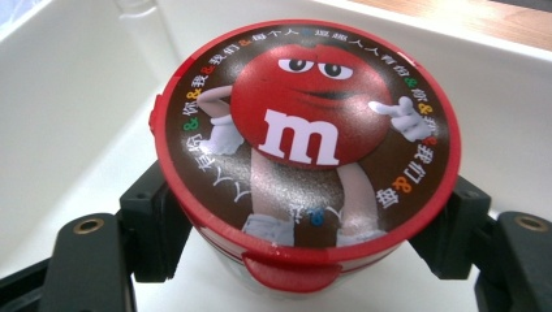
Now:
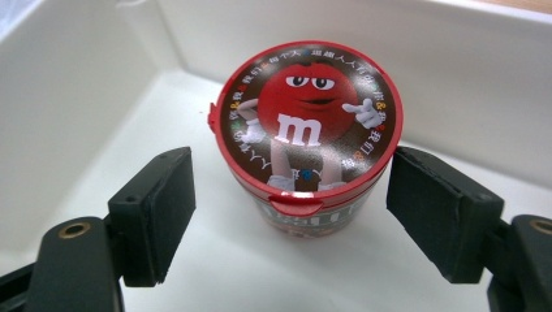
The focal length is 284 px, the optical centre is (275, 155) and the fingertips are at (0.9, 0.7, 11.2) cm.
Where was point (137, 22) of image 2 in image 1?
[139, 33]
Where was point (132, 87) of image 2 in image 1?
[129, 99]
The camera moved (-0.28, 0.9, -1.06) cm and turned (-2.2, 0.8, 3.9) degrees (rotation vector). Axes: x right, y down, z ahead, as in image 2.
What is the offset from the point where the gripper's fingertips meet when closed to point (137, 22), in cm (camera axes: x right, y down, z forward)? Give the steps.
Match in image 1: (139, 33)
Lens distortion: small
With the camera's turn undone = (139, 33) rotated by (2.2, -0.8, -3.9) degrees = (123, 29)
Shift in x = 123 - 137 = -14 px
Pixels from centre = 123 - 275 = -152 px
Depth = (focal length · move right - pixels from centre · move ahead) / shift = (284 · (-0.28) - (-152) · (-1.06)) / (-14) = (-79.52 - 161.12) / (-14) = -240.64 / (-14) = 17.2 cm
Right of the camera = (x - centre x) · depth / focal length = (137 - 275) · 17.2 / 284 = -8.4 cm
Down from the camera = (y - centre y) · depth / focal length = (22 - 155) · 17.2 / 284 = -8.1 cm
Offset = (right, down, depth) - fingertips = (-8.4, -8.1, 17.2) - (0.9, 0.7, 11.2) = (-9.3, -8.8, 6.0) cm
Between the fingers? no
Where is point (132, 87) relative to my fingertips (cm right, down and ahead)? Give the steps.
Match in image 1: (129, 99)
Lens distortion: small
With the camera's turn undone = (129, 99) rotated by (2.2, -0.8, -3.9) degrees = (119, 98)
Shift in x = 119 - 132 = -13 px
Pixels from centre = 119 - 275 = -156 px
Depth = (focal length · move right - pixels from centre · move ahead) / shift = (284 · (-0.28) - (-156) · (-1.06)) / (-13) = (-79.52 - 165.36) / (-13) = -244.88 / (-13) = 18.8 cm
Right of the camera = (x - centre x) · depth / focal length = (132 - 275) · 18.8 / 284 = -9.5 cm
Down from the camera = (y - centre y) · depth / focal length = (87 - 155) · 18.8 / 284 = -4.5 cm
Offset = (right, down, depth) - fingertips = (-9.5, -4.5, 18.8) - (0.9, 0.7, 11.2) = (-10.4, -5.2, 7.6) cm
Between the fingers? no
